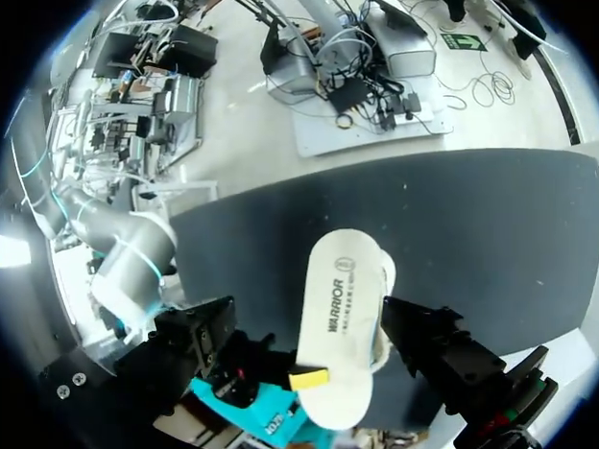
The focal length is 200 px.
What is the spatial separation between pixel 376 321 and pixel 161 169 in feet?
8.318

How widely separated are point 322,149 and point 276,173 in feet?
1.101

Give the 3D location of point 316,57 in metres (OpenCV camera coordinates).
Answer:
(0.061, -0.697, 0.628)

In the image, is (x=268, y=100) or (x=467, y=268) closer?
(x=467, y=268)

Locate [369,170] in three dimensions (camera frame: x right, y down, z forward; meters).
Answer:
(0.097, -0.076, 0.265)

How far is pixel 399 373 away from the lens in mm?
278

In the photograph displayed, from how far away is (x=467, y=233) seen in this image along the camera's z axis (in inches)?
8.11

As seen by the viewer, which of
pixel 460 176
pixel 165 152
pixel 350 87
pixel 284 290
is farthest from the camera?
pixel 165 152

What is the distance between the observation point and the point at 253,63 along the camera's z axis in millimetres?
1158

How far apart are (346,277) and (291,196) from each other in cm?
19.8

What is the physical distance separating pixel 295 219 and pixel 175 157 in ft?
6.349

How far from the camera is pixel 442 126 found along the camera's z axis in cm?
65.5

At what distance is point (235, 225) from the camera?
16.04 inches

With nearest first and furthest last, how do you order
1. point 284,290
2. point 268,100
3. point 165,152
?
point 284,290
point 268,100
point 165,152

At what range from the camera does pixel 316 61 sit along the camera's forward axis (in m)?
0.649

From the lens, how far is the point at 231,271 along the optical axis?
439 millimetres

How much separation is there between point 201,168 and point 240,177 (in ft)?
1.717

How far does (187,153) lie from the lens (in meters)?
1.655

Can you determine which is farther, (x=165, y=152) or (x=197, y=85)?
(x=165, y=152)

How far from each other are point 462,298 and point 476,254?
0.234 ft

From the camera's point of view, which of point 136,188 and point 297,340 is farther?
point 136,188

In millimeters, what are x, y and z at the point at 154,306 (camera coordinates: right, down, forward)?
(-230, 126, 238)

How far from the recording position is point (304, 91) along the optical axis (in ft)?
2.762
